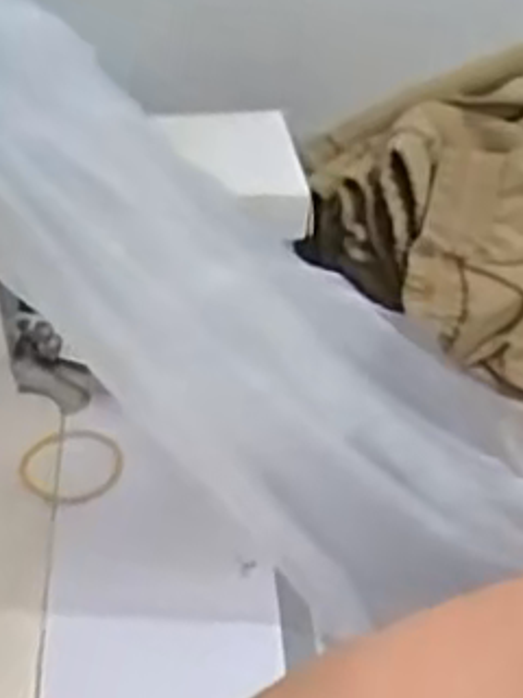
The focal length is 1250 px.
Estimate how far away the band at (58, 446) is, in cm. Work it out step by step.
Edges: (17, 466), (124, 466)
Actual span ≈ 4.4 cm
Span in the image = 124 - 17 = 107 px
Distance = focal length * actual span / span in the image = 1250 * 4.4 / 107 = 51.4 cm
